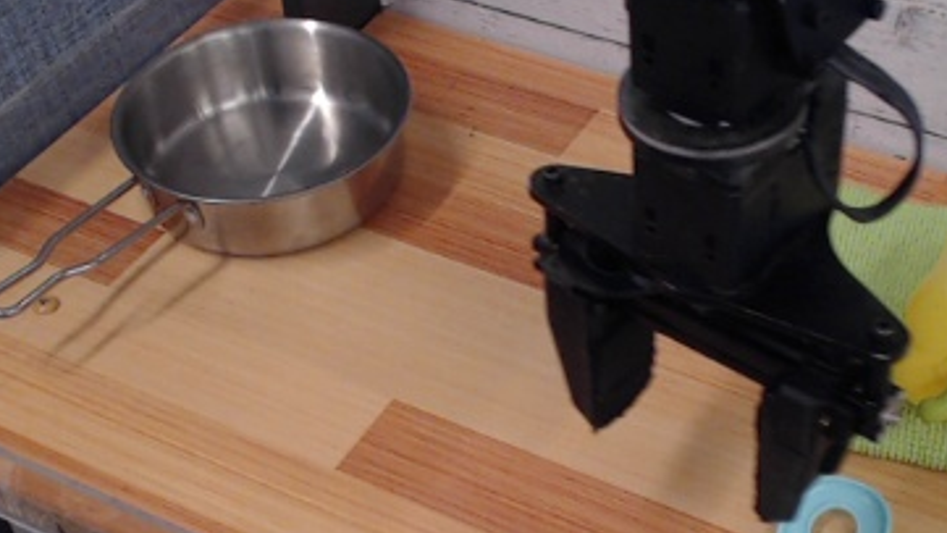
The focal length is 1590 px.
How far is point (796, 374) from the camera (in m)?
0.359
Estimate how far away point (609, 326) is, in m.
0.402
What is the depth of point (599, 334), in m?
0.399
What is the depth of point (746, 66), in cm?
31.4
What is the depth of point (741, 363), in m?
0.377
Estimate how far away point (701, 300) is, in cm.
36.0
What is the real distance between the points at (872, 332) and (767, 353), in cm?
3.0
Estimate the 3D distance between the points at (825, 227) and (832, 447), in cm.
5.8
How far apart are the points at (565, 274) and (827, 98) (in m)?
0.078
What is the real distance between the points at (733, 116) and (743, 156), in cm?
0.9
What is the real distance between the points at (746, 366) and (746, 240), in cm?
4.0
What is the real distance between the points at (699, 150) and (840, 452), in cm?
10.6
